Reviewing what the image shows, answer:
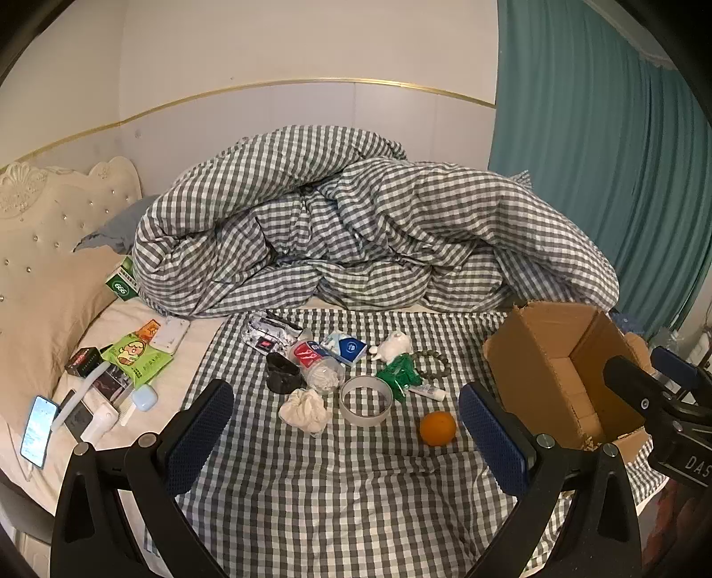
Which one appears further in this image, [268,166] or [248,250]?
[248,250]

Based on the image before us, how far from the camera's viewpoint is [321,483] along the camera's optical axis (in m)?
0.31

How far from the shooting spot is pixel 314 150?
0.48 meters

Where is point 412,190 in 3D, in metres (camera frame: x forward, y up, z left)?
(0.471, 0.214, -0.126)

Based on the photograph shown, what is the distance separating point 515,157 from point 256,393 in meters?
1.68

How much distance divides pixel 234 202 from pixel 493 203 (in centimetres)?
47.9

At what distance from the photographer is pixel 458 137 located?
1112mm

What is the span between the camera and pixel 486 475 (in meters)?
0.31

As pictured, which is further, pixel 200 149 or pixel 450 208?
pixel 200 149

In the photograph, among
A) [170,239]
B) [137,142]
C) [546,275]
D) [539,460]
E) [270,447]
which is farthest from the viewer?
[137,142]

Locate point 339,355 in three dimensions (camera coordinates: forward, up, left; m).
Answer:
(0.490, -0.092, 0.010)

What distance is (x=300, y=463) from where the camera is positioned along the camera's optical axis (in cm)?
34.7

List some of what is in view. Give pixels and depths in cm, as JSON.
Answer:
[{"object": "checked sheet", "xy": [320, 489], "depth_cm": 30.0}]

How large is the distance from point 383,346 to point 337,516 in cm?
30.4

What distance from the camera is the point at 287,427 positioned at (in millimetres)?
389

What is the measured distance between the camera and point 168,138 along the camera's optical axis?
1.05m

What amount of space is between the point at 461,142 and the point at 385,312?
43.72 inches

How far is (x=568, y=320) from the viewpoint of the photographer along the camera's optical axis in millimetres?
410
